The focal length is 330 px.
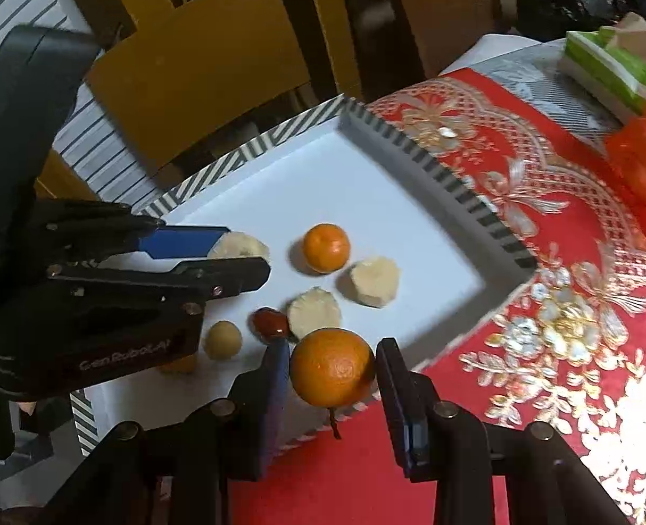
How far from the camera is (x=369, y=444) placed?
16.8 centimetres

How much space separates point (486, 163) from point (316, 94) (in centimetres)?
60.8

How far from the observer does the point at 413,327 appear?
195 millimetres

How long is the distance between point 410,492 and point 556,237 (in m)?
0.203

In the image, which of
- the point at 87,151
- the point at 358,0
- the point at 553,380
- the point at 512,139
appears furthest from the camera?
the point at 358,0

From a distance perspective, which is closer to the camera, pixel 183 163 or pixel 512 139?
pixel 512 139

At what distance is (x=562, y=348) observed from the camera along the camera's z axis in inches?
6.42

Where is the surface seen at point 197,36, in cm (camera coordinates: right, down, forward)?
(-23.1, -41.1, 45.8)

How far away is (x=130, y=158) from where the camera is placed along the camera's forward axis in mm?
598

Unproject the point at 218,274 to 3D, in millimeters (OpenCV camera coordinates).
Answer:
(-47, 5, 141)

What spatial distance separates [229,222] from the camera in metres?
0.273

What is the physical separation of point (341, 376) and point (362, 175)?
19.3 cm

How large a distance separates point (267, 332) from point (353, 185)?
0.137 metres

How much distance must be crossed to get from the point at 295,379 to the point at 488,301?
138mm

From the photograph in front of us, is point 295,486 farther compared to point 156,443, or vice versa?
point 295,486

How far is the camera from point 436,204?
0.228m

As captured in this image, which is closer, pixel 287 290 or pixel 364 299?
pixel 364 299

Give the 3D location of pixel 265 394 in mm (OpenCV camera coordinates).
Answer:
(-16, 37, 85)

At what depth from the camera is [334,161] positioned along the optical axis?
27.9 cm

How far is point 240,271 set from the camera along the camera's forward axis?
15.4 cm

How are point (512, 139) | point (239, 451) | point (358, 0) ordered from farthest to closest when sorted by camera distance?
1. point (358, 0)
2. point (512, 139)
3. point (239, 451)

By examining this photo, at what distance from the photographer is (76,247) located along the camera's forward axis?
12.7 cm

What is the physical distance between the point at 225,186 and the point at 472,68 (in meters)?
0.326
